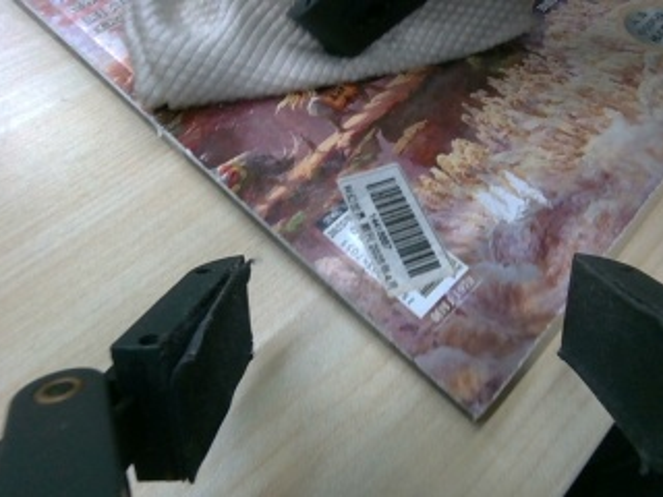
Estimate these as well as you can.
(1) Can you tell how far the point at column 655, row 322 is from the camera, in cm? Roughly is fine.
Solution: Approximately 6 cm
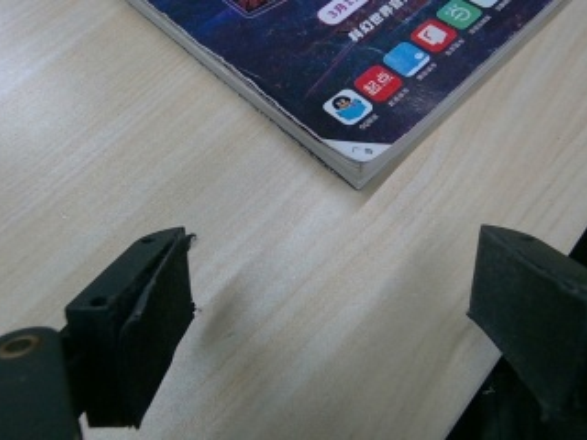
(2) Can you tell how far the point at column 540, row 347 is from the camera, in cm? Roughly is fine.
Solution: Approximately 7 cm
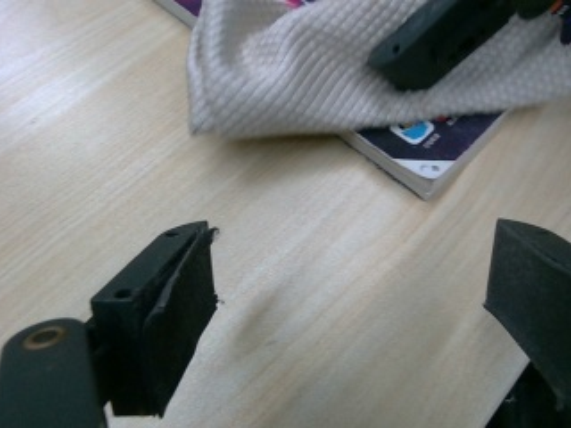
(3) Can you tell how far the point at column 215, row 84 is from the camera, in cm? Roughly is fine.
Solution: Approximately 12 cm
